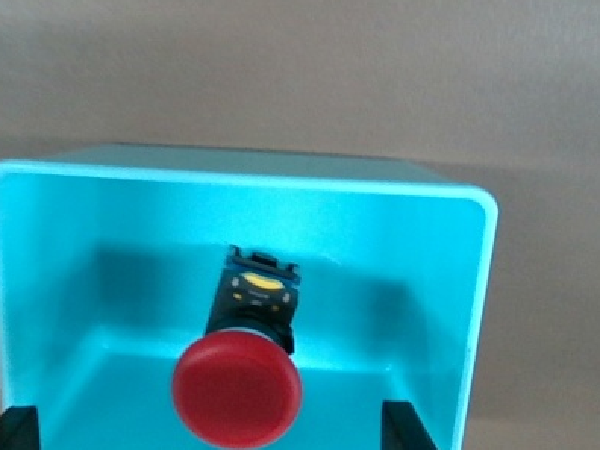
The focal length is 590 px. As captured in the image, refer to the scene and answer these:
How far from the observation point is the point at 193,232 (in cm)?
24.1

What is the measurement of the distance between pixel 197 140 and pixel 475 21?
0.11 metres

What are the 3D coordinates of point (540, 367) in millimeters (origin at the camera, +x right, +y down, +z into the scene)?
(102, 60, 262)

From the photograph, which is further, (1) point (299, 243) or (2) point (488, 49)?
(1) point (299, 243)

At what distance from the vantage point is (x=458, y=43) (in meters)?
0.22

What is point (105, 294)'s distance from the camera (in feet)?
0.82

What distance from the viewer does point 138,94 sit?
224mm

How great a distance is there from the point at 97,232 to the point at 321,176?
0.369 ft

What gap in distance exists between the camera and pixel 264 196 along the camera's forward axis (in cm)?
23.6

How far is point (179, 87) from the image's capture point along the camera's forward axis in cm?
22.3

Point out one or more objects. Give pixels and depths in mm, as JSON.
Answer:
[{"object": "blue bin", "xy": [475, 279], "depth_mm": 172}]

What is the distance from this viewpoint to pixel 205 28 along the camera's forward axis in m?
0.22

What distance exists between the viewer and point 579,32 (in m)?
0.22

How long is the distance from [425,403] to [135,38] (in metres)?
0.17

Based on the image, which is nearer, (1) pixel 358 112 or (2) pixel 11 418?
(2) pixel 11 418

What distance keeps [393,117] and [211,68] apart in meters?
0.07

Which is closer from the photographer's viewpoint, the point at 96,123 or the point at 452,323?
the point at 452,323

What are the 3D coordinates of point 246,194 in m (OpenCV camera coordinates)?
(-0.022, -0.012, 0.236)
